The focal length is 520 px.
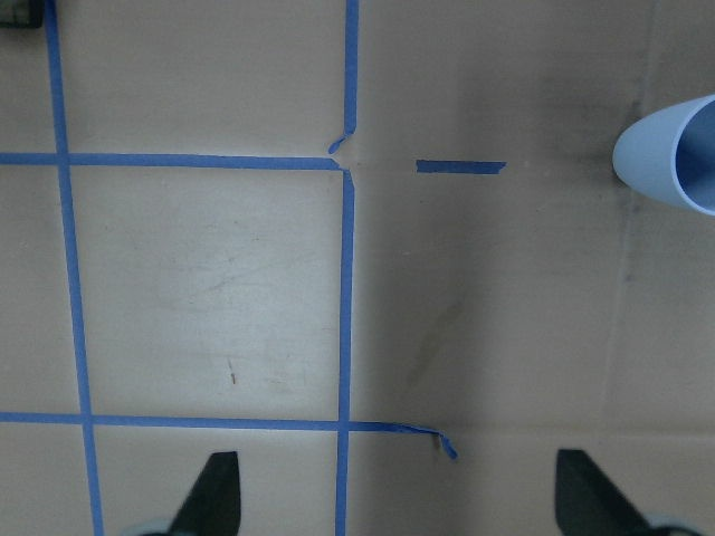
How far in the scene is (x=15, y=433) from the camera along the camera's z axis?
48.8cm

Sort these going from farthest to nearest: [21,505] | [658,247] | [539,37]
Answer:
[21,505] → [658,247] → [539,37]

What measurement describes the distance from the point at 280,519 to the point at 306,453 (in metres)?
0.077

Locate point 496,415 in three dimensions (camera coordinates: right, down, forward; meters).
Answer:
(0.124, 0.138, 0.479)

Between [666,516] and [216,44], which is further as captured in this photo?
[666,516]

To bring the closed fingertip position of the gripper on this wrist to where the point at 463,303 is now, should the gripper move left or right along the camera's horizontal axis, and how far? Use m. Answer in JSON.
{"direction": "right", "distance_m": 0.077}

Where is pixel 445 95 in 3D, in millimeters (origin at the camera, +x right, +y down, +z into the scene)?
(67, -140, 419)

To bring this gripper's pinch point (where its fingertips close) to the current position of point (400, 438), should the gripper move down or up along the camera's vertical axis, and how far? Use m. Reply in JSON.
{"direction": "down", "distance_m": 0.102}

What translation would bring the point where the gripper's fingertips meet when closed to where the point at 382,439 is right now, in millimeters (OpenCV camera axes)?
(7, 103, 325)

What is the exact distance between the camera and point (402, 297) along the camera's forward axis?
45.6cm

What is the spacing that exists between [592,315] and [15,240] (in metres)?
0.510

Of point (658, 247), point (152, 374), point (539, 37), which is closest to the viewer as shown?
point (539, 37)

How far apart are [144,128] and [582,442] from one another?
480 millimetres

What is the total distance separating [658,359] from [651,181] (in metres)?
0.190

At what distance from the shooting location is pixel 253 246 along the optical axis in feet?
1.466

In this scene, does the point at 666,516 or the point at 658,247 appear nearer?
the point at 658,247

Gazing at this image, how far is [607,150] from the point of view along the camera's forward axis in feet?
1.402

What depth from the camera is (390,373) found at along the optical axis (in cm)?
47.1

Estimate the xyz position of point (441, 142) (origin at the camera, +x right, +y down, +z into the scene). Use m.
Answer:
(0.066, -0.103, 0.427)

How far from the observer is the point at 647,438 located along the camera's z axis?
18.98 inches

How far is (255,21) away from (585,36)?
0.861ft

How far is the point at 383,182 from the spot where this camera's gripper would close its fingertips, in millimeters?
303

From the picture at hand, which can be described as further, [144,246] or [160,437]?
[160,437]

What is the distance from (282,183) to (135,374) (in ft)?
0.731

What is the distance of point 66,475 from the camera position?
497 millimetres

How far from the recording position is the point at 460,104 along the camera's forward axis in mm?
421

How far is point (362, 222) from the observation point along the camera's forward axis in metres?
0.442
